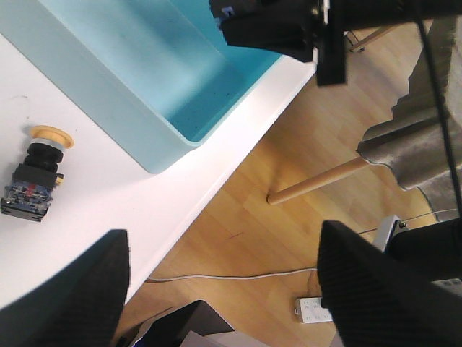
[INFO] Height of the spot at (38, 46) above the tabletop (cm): 3.8
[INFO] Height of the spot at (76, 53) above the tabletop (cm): 7.9
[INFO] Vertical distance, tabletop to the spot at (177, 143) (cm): 9.4
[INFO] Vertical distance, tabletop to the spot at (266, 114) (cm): 0.0
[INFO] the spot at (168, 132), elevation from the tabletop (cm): 9.7
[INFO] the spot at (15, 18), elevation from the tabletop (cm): 4.3
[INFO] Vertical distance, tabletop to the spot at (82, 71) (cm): 6.3
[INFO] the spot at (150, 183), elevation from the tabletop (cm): 0.0
